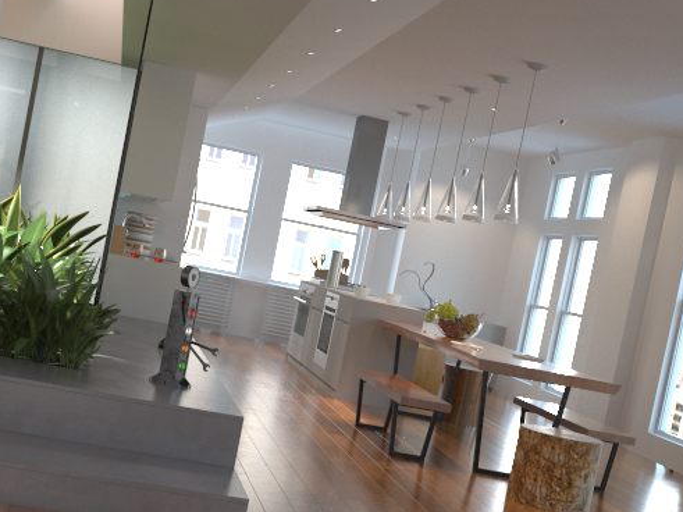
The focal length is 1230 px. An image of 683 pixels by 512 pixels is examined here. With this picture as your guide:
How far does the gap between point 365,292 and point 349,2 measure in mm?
4478

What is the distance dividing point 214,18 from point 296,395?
11.8ft

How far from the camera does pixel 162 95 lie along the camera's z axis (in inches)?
367

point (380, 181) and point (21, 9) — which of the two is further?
point (380, 181)

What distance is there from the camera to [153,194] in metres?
9.33

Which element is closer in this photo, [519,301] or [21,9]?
[21,9]

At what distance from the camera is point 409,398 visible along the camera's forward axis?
723cm

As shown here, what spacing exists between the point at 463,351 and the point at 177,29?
2.60 m

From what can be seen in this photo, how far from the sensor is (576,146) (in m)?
12.6

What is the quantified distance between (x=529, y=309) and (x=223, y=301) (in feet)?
11.8

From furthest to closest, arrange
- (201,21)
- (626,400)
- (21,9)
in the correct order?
(626,400) → (21,9) → (201,21)

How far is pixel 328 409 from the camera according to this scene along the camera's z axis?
908cm

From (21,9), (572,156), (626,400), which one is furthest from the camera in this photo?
(572,156)

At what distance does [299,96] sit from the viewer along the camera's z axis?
11.6 m

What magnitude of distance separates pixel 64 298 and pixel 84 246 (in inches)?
172

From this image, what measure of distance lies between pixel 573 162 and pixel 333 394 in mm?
4560

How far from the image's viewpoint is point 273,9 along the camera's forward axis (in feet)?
20.7

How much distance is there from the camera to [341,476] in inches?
249

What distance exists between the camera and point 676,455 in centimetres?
956

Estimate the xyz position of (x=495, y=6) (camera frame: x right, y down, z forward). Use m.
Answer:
(0.79, -1.27, 6.41)

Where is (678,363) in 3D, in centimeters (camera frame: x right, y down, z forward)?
(276, 88, 1004)

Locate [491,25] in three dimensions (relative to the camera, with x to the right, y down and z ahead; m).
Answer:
(0.83, -1.26, 6.89)

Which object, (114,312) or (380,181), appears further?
(380,181)
